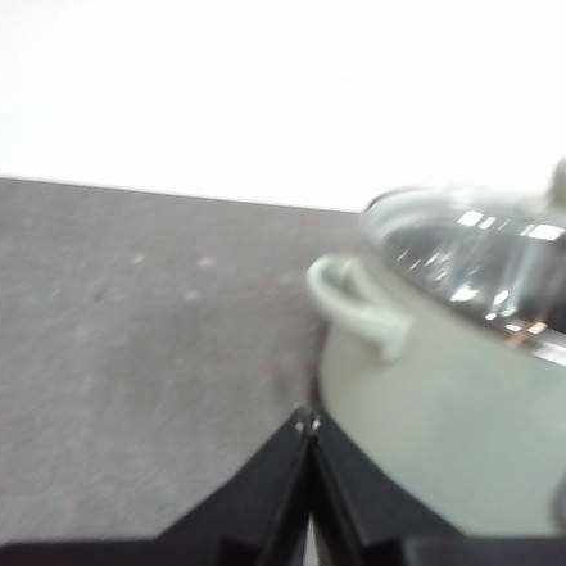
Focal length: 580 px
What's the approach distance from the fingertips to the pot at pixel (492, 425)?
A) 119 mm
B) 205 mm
A
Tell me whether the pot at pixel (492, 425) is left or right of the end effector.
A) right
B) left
A
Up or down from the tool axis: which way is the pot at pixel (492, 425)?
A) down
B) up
A
